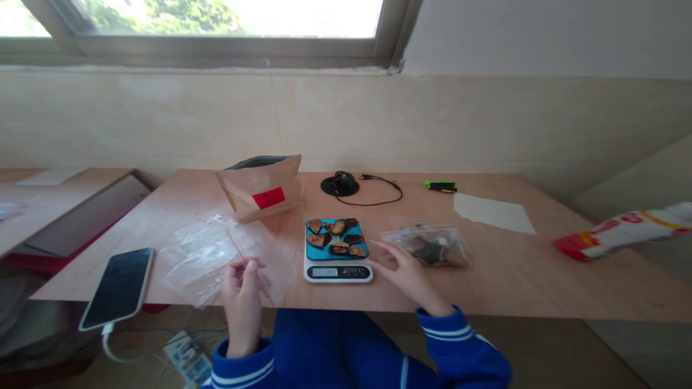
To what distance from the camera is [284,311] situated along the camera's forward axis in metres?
0.371

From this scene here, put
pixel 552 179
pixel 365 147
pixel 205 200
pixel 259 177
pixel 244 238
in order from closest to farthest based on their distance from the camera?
pixel 259 177, pixel 244 238, pixel 205 200, pixel 365 147, pixel 552 179

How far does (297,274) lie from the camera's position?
0.372m

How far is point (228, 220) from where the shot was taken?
1.427ft

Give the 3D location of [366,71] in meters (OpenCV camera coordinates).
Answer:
(0.044, -0.381, 0.448)

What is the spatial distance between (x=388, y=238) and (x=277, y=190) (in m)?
0.288

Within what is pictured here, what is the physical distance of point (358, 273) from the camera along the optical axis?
39.0 cm

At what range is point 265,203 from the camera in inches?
16.50

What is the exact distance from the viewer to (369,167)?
700mm

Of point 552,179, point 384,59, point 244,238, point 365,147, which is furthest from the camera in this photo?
point 552,179

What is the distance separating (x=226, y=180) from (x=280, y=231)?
218 mm

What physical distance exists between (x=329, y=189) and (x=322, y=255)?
0.934 ft

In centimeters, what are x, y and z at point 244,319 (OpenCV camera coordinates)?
(-12.5, 20.4, 22.4)

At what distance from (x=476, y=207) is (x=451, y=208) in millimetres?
73

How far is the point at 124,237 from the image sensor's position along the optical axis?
0.377m

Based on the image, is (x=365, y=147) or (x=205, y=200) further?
(x=365, y=147)

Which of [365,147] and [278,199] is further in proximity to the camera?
[365,147]

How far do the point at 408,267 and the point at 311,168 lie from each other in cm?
49.6

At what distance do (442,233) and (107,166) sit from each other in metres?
1.075

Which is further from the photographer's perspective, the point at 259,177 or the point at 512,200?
the point at 512,200

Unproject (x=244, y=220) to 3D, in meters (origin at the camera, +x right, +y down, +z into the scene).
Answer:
(-0.249, 0.084, 0.438)

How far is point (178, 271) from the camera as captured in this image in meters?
0.323

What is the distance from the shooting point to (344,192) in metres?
0.602
